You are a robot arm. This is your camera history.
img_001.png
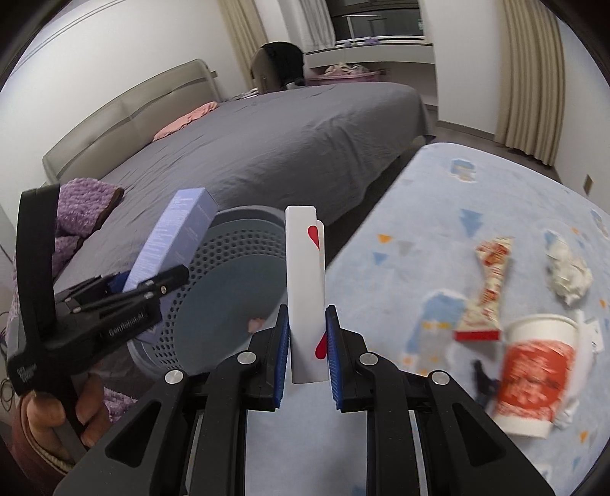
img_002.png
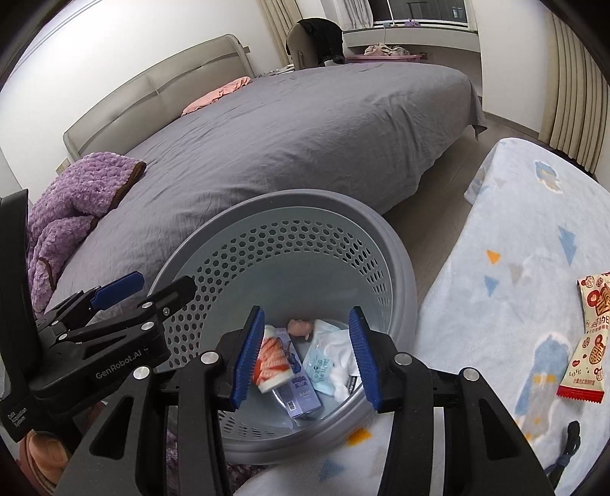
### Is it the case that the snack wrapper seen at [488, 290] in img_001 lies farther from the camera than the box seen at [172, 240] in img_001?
no

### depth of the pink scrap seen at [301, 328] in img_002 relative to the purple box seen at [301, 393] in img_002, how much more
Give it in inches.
3.3 in

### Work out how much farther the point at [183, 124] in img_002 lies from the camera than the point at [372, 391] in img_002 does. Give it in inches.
37.7 in

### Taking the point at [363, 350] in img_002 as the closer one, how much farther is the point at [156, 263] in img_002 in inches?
7.7 in

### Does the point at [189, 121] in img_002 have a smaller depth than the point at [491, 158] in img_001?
no

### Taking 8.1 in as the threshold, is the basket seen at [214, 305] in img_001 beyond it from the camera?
yes

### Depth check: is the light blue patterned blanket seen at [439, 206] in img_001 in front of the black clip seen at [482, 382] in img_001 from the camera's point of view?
no

